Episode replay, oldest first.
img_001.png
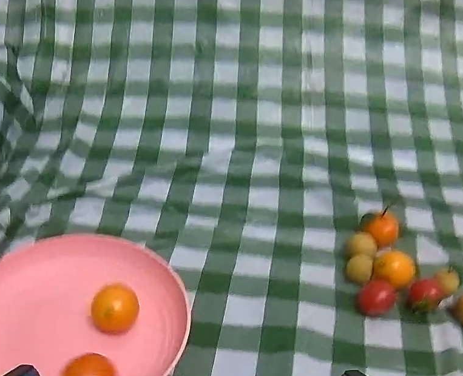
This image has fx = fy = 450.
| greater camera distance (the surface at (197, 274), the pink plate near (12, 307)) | surface at (197, 274) |
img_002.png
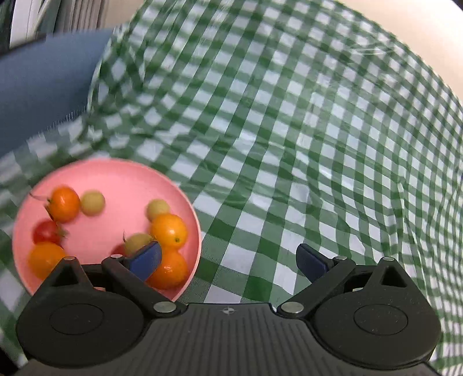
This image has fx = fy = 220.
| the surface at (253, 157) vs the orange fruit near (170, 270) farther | surface at (253, 157) |
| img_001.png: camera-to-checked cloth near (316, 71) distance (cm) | 63 |
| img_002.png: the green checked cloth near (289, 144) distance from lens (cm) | 45 |
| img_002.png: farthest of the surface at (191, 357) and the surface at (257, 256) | surface at (257, 256) |
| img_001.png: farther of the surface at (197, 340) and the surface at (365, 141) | surface at (365, 141) |
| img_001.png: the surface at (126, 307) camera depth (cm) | 33 |
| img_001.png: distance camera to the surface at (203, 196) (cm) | 50 |
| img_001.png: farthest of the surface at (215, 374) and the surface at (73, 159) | surface at (73, 159) |
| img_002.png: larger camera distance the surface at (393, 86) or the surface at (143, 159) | surface at (393, 86) |
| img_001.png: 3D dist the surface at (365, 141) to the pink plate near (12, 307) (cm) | 47 |
